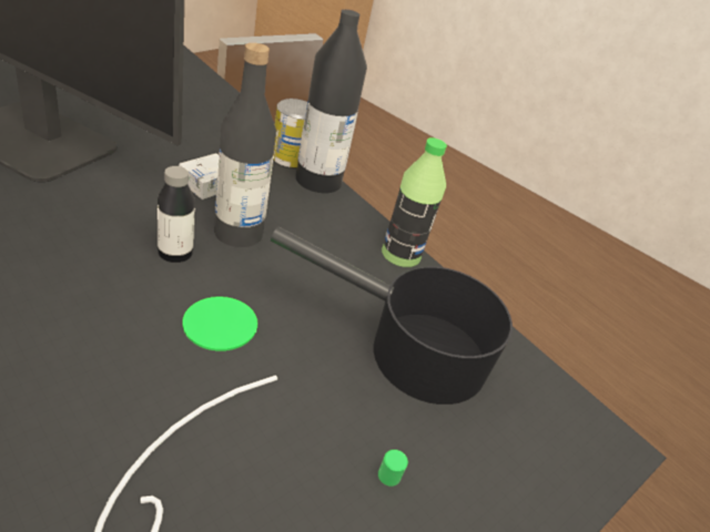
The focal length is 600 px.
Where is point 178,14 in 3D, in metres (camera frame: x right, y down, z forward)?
(-0.223, -0.317, 0.765)

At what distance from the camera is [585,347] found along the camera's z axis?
235.7cm

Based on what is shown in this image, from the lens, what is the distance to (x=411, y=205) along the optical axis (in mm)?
908

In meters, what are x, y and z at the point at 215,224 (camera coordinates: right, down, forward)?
(-0.214, -0.064, 0.932)

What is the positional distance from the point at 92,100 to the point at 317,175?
37.3 cm

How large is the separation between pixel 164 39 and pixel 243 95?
0.12m

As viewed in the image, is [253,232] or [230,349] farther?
[253,232]

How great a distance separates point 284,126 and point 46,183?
39.8cm

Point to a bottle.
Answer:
(175, 216)

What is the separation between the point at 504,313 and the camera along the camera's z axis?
800 mm

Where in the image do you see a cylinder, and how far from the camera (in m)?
(393, 468), 0.647 m

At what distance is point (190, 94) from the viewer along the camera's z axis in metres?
1.29

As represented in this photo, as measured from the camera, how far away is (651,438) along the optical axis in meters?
2.05

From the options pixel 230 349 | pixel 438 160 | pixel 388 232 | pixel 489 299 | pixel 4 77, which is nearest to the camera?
pixel 230 349

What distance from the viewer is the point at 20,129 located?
41.02 inches

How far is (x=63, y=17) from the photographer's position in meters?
0.86

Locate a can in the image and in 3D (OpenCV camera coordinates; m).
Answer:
(288, 131), at (-0.119, -0.245, 1.091)

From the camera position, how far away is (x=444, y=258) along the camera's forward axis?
8.618 feet

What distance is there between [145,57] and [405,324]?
51.5 cm

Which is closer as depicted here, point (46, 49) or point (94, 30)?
point (94, 30)
